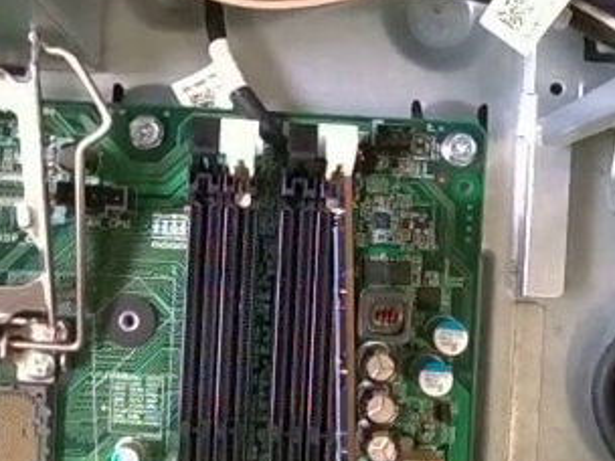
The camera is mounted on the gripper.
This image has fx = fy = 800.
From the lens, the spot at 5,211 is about 18 cm away.
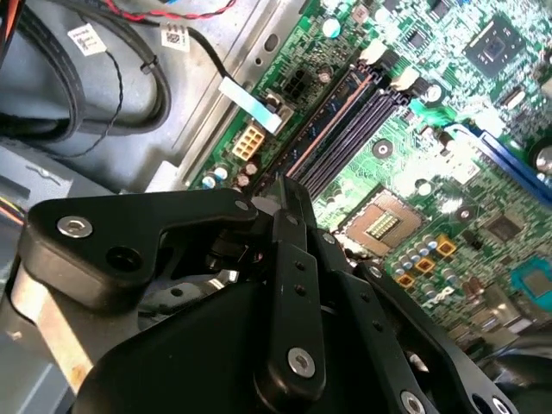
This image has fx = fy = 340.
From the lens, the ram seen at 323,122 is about 16 cm away.
